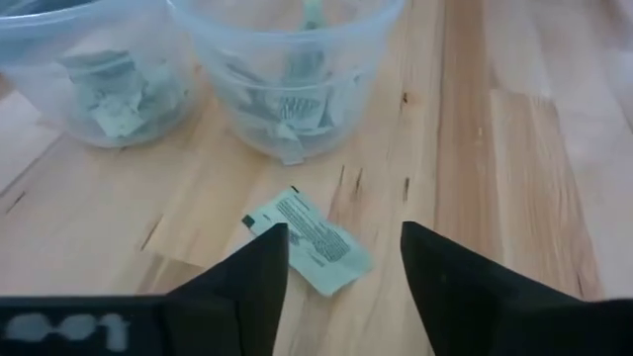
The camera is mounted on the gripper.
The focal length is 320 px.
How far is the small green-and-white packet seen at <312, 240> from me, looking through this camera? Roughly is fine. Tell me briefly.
Roughly 0.16 m.
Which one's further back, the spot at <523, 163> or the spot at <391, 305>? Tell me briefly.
My answer is the spot at <523, 163>.
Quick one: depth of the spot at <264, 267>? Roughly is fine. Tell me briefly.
The camera is 0.07 m from the spot at <264, 267>.
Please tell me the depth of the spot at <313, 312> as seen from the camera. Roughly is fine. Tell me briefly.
I'd say 0.14 m.
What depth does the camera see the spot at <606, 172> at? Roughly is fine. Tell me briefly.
Its depth is about 0.19 m.
